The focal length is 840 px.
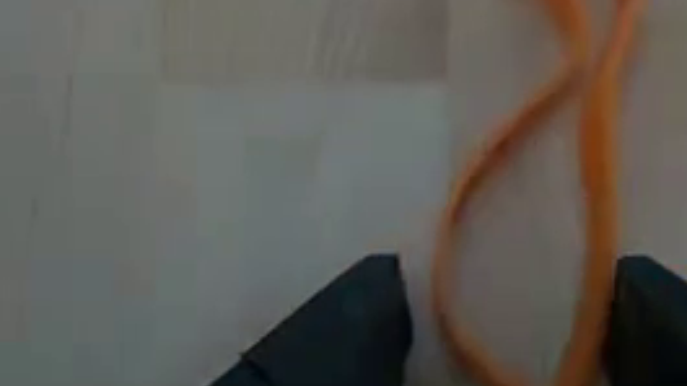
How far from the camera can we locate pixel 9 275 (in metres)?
0.11

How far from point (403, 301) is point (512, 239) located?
0.02 m

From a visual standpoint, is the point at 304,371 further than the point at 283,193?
No

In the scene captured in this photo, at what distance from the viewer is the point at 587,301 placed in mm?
104

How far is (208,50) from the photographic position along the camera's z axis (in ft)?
0.39

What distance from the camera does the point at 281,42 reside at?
4.60 inches

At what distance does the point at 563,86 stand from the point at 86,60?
2.58 inches

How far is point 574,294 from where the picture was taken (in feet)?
0.34

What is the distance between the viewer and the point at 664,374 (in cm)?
7.9

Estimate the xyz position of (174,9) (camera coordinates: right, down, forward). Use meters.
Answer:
(-0.023, -0.026, 0.120)

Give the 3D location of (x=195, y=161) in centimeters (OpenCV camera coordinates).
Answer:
(-1.9, -0.4, 11.4)

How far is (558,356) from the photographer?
103 millimetres

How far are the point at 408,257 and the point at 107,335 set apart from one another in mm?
39

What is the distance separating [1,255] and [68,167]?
1.4cm

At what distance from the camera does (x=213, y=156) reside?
0.11m

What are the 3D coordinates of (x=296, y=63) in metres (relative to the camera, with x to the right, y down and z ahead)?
(-0.006, -0.018, 0.116)

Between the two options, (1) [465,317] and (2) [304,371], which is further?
(1) [465,317]

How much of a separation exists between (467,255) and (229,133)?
36 mm

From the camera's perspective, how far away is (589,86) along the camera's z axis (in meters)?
0.11

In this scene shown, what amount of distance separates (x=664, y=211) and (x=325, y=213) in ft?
0.14

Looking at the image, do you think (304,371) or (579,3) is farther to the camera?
(579,3)
